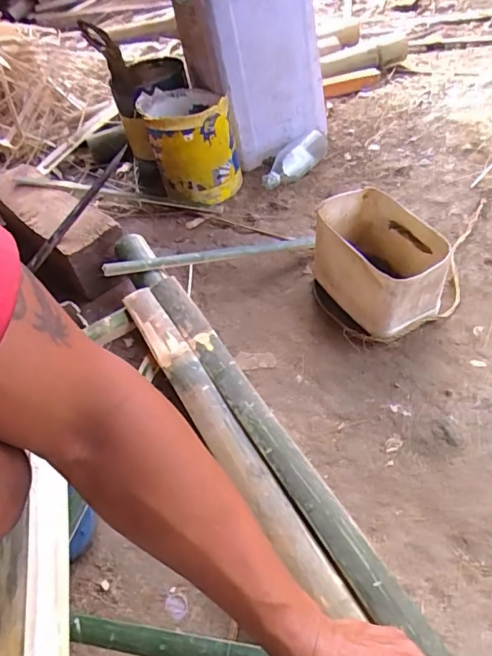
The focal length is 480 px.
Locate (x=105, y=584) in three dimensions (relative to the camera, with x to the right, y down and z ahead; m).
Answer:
(-0.149, 0.272, 0.513)

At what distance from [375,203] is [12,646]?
656mm

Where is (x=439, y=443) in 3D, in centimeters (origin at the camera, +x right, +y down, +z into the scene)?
(22.0, 13.1, 54.8)

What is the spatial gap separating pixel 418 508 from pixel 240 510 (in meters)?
0.269

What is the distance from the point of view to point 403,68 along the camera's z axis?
136.0cm

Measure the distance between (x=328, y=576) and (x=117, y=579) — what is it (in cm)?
23.7

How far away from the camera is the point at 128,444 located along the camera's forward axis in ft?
0.924

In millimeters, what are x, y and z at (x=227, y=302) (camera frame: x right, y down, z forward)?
(-29, -41, 756)

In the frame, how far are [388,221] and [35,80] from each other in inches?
44.40

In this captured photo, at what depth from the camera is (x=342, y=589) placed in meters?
0.411

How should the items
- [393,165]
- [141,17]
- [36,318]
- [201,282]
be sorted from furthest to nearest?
[141,17] > [393,165] > [201,282] > [36,318]

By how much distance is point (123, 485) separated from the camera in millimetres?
289

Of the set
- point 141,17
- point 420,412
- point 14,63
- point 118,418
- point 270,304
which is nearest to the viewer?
point 118,418

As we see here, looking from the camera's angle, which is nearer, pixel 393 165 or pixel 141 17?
pixel 393 165

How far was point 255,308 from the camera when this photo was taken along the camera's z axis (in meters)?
0.731

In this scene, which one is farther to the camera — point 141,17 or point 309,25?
point 141,17

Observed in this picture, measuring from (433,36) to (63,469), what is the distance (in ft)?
5.837

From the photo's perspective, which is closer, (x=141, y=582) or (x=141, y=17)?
(x=141, y=582)

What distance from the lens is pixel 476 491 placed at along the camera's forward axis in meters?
0.511

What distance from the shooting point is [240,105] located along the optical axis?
37.24 inches

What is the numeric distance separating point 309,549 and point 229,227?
597 mm

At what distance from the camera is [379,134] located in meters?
1.013

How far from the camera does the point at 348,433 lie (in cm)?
57.5
